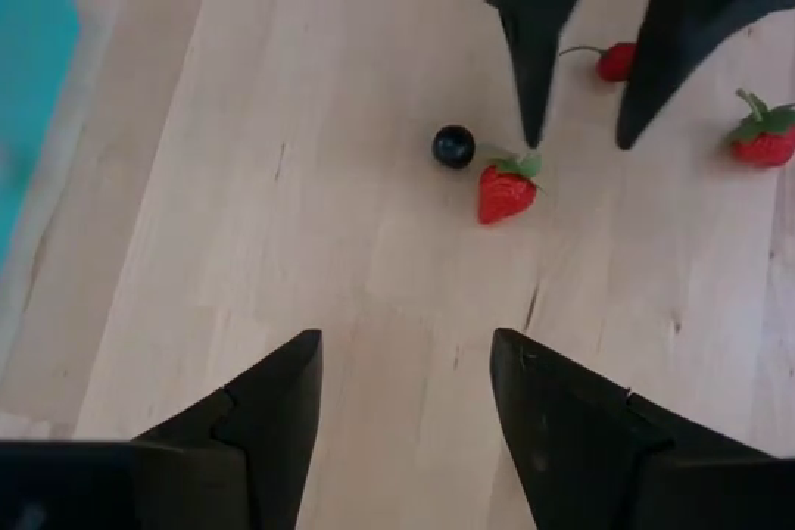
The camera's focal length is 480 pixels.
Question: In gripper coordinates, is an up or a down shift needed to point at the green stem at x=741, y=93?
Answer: Up.

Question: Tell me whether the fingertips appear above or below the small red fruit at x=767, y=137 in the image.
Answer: Below.

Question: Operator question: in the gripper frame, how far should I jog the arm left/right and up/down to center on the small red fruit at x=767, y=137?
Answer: Right by 23.1 cm and up by 3.5 cm.

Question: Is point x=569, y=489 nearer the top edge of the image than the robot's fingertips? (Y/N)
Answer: N.

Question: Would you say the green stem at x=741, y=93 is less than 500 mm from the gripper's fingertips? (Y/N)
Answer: Y.

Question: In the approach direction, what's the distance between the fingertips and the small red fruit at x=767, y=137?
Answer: About 18.9 cm.

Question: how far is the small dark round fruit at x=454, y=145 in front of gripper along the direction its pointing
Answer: About 18.6 cm.

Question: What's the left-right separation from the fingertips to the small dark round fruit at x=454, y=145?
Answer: Right by 4.8 cm.

